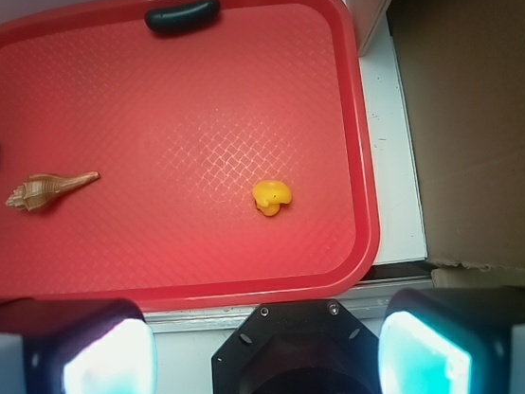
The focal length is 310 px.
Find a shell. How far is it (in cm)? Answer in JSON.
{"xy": [49, 189], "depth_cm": 28.6}
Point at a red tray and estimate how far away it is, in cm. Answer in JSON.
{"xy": [159, 87], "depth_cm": 30.7}
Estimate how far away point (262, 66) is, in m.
0.308
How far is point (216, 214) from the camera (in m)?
0.296
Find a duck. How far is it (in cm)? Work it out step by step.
Pixel: (272, 198)
Opposite edges: (256, 207), (285, 183)
Size in pixels = sqrt((285 - 256)^2 + (207 - 183)^2) = 38 px
True size: about 3.4 cm
Depth = focal length * true size / size in pixels = 310 * 3.4 / 38 = 27.7 cm
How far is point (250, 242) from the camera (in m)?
0.294
